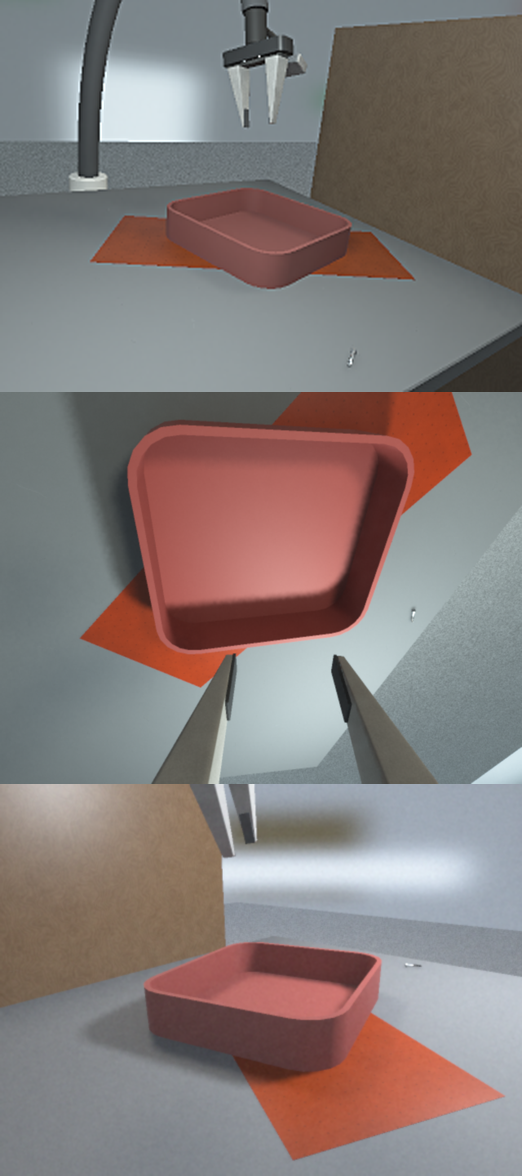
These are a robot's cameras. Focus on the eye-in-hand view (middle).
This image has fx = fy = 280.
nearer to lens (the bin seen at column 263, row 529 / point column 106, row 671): the bin seen at column 263, row 529
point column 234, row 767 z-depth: 69.4 centimetres
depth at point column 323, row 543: 38.0 centimetres
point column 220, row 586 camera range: 38.1 centimetres
